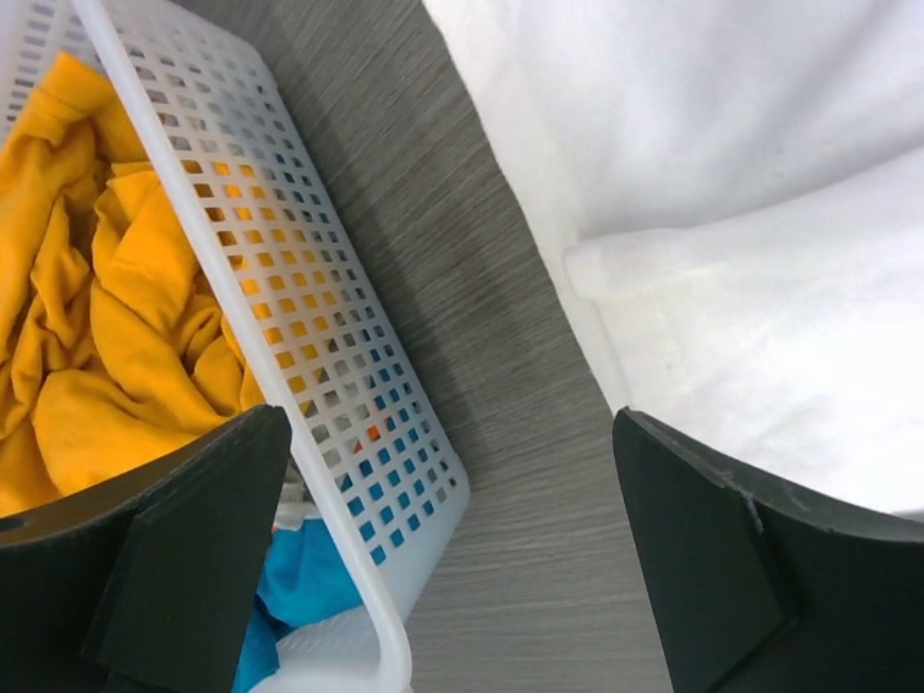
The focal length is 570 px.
**Question:** How far left or right should I steer the arm to line up with the white cloth at pixel 674,140? In cm, please. Tell me briefly.
**Answer:** Roughly 7.9 centimetres right.

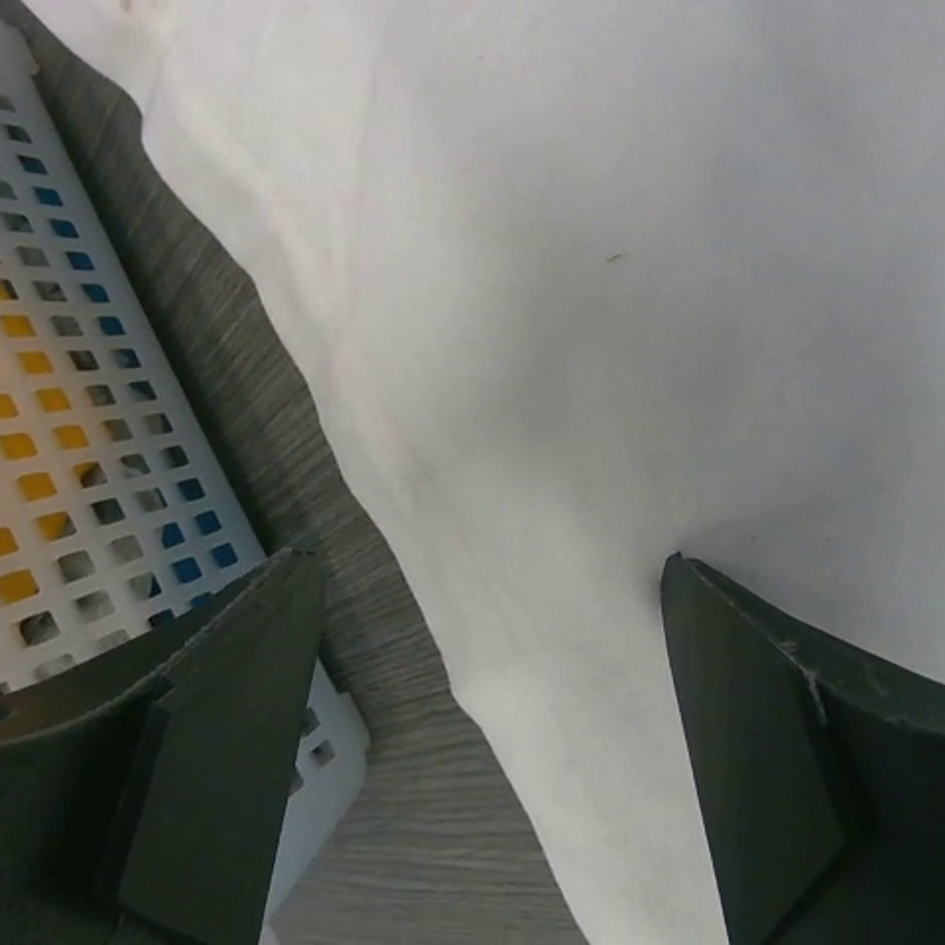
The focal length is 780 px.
**Question:** How far left or right should I steer the arm to line up with the cloth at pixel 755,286? In cm, please. Tell me briefly.
**Answer:** Roughly 4.5 centimetres right.

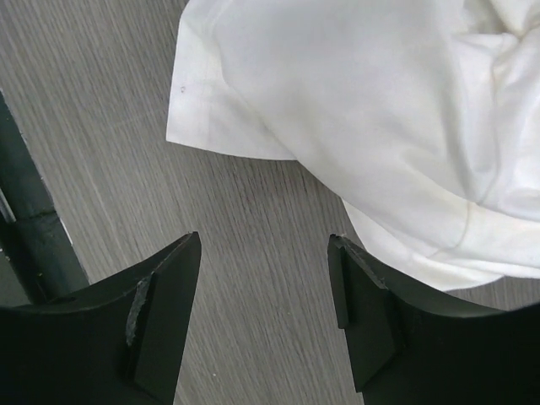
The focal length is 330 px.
**Question:** How far left or right should I steer the arm to line up with the white cloth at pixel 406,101? In cm, please. Tell me briefly.
**Answer:** Roughly 6.9 centimetres right.

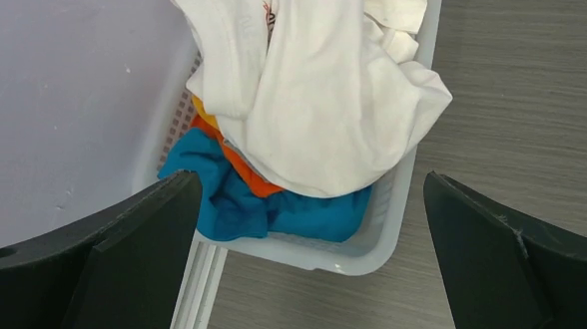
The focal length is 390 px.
**Question:** How far left or right should I steer the arm to line up with the white cloth at pixel 315,105? In cm, please. Tell me briefly.
**Answer:** Roughly 0.1 centimetres right.

